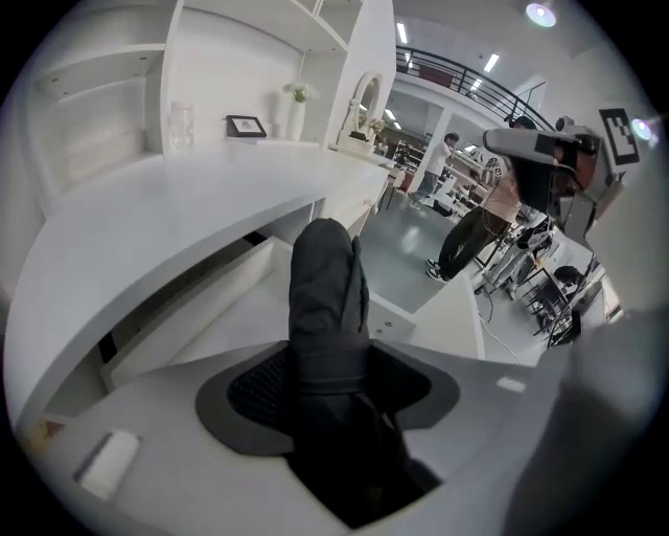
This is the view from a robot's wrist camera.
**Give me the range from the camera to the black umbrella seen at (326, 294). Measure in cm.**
10.8 cm

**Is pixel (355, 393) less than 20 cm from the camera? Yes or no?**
yes

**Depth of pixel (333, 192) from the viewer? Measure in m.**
0.227 m

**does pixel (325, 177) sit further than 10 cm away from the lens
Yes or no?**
yes

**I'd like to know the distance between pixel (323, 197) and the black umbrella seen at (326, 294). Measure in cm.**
15.4 cm

